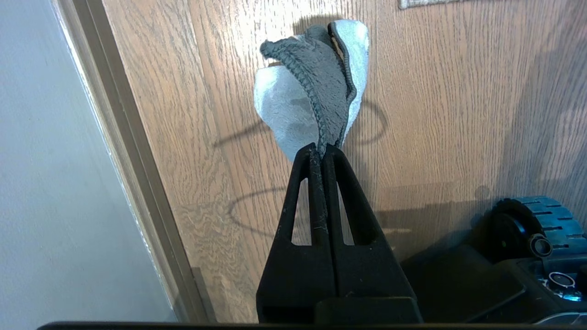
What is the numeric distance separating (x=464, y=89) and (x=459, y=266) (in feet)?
0.87

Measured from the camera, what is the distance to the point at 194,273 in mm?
605

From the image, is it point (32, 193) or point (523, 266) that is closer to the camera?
point (32, 193)

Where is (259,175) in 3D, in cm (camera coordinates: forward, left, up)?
(51.1, 5.8, -0.8)

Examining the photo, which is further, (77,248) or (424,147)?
(424,147)

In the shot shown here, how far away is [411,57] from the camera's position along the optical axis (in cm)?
42.7

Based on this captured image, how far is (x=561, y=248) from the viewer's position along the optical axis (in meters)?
0.40

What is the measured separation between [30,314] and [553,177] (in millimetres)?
734

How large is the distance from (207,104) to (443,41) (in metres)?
0.35

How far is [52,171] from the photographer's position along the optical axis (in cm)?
32.6

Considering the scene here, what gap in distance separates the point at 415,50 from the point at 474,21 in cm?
8.3

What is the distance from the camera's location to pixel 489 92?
445 millimetres

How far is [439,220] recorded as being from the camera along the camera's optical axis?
0.54 metres

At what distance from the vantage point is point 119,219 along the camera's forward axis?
42.9 centimetres

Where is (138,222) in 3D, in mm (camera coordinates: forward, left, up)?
(468, 243, -82)

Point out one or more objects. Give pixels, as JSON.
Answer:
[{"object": "cloth", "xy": [316, 96]}]

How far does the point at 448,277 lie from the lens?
1.430 feet

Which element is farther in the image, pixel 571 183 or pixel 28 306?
pixel 571 183
